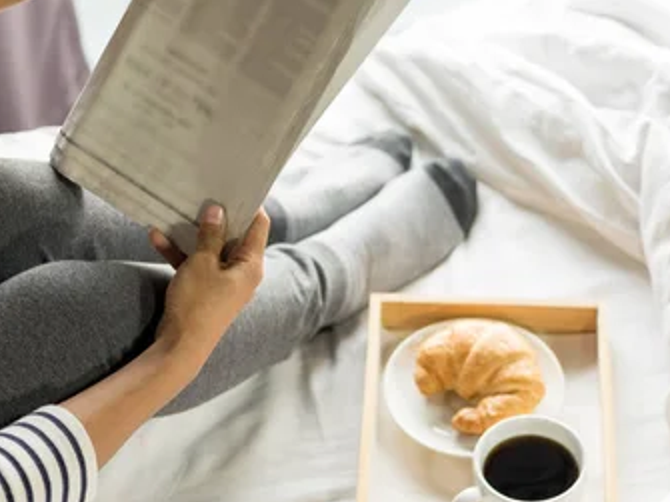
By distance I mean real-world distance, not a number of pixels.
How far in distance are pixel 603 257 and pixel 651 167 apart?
4.4 inches

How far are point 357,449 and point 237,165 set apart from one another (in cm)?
29

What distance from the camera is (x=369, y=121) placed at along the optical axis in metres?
1.45

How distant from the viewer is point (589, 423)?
110 cm

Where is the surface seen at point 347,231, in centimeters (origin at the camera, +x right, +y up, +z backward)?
(1, 2, -124)

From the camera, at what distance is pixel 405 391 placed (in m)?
1.11

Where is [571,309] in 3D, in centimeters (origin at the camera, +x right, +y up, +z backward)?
(21, -5, -115)

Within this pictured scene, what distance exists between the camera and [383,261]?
1.23 meters

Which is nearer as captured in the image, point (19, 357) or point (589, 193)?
point (19, 357)

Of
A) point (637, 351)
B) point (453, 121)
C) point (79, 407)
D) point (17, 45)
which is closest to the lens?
point (79, 407)

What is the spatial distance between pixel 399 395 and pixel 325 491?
0.35ft

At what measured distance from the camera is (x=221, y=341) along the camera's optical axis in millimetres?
1035

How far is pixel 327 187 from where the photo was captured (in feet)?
4.36

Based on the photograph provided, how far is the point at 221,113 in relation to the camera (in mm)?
919

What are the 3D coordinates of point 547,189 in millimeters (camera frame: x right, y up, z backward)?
(208, 61, -1290)

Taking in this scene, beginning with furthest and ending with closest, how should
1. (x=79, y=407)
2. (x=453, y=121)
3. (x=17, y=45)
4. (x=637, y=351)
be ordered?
(x=17, y=45) > (x=453, y=121) > (x=637, y=351) > (x=79, y=407)

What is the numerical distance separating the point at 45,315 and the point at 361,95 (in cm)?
66

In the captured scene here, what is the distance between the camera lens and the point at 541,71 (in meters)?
1.34

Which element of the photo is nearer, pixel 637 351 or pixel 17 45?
pixel 637 351

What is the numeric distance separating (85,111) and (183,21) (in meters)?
0.10

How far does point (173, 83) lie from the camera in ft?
3.03

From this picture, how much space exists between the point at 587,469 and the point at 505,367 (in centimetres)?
10
